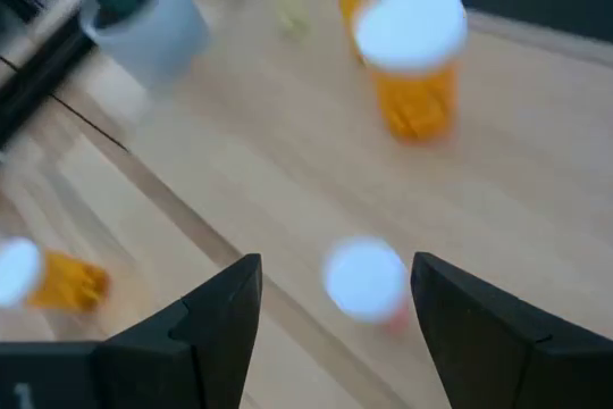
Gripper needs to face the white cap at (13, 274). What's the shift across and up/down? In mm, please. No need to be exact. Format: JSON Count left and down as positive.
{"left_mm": 205, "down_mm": 71}
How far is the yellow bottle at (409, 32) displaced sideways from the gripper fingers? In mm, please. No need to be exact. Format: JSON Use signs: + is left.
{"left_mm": -32}
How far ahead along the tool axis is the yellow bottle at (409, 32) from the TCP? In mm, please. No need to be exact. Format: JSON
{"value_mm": 72}
